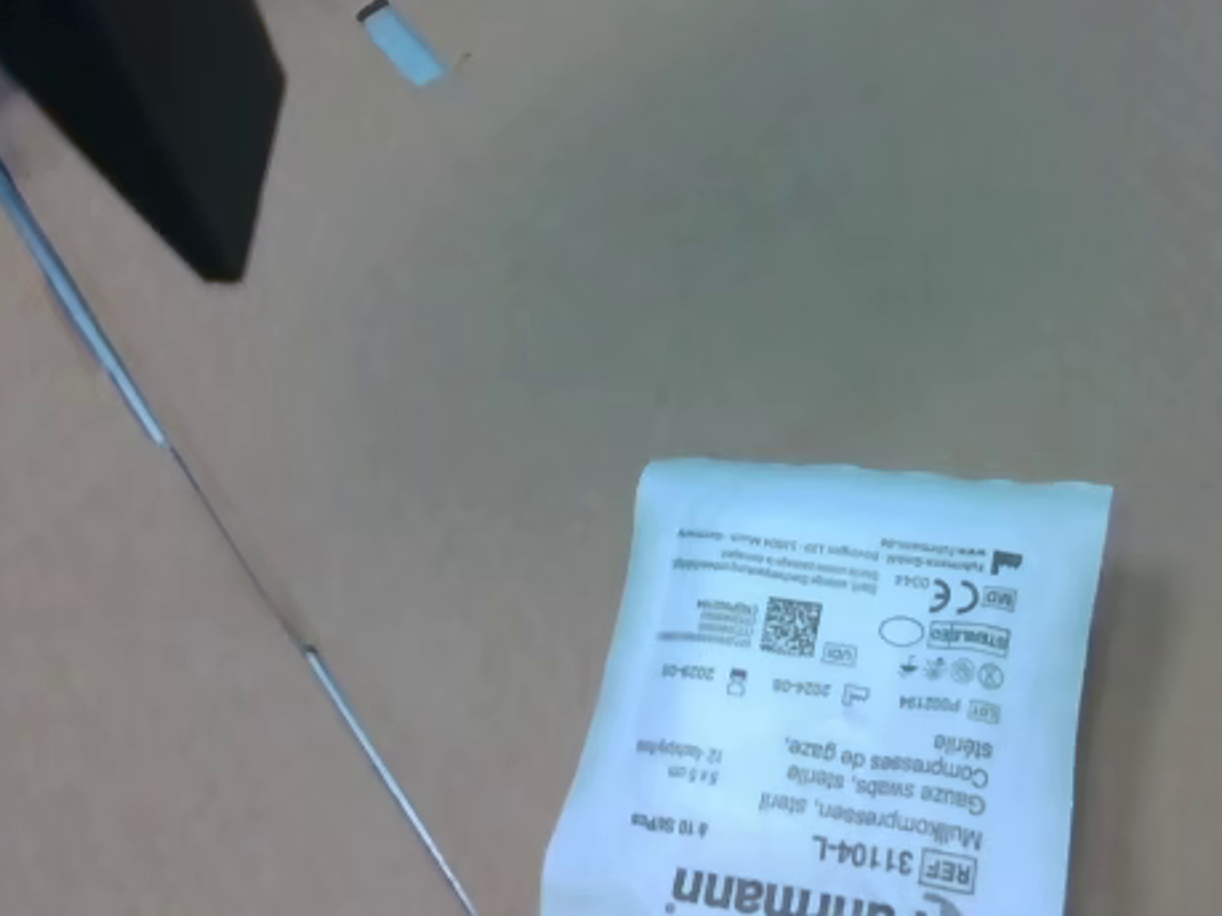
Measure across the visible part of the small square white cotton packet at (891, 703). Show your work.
Real size ~ 6.8 cm
Edge pixels: (604, 684), (1076, 716)
Size in pixels = sqrt((1076 - 604)**2 + (716 - 684)**2) = 473 px
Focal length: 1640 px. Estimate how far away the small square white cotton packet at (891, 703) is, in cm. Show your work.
Depth = focal length * real size / size in pixels = 1640 * 6.8 / 473 = 23.6 cm
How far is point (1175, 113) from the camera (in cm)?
31.2
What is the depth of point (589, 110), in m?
0.328
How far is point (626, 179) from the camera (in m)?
0.319
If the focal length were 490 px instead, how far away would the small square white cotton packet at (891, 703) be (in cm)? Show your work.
Depth = focal length * real size / size in pixels = 490 * 6.8 / 473 = 7.0 cm
